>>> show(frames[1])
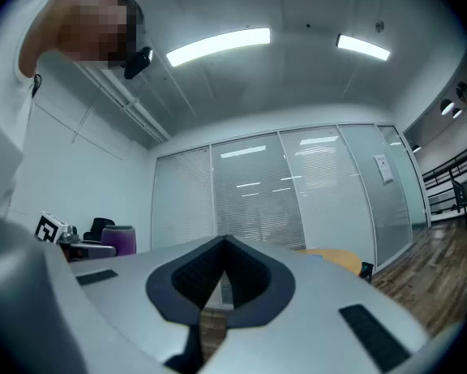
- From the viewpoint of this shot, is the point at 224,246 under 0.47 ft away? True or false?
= True.
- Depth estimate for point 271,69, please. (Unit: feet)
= 5.5
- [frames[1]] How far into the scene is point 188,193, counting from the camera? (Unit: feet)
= 5.6
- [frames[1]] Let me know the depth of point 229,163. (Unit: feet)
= 5.7
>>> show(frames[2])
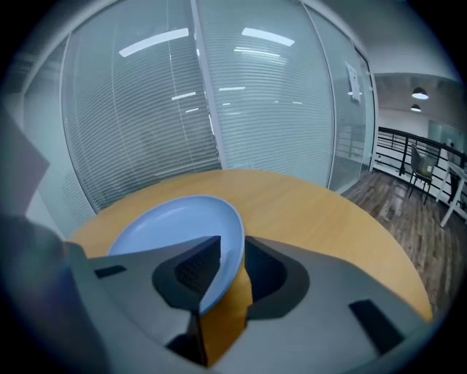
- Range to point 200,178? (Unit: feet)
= 1.6
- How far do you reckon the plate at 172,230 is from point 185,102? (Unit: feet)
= 2.0
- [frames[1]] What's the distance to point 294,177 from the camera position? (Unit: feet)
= 5.0
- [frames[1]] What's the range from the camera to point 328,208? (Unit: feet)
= 4.4
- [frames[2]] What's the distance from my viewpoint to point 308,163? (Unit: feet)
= 2.7
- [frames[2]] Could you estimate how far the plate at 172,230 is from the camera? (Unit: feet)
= 0.6
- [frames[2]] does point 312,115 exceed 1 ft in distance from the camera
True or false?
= True.
